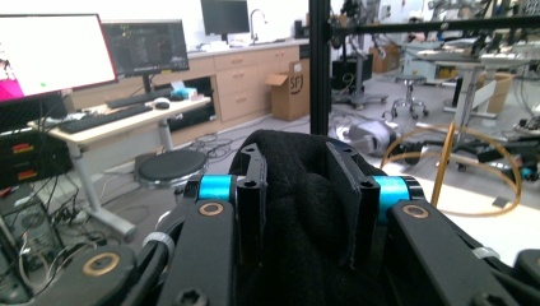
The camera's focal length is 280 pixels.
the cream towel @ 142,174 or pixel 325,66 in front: Cream towel not visible.
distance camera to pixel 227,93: 3.03 metres.
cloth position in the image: 306,204
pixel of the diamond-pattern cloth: No diamond-pattern cloth visible.
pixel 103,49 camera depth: 1.48 metres.
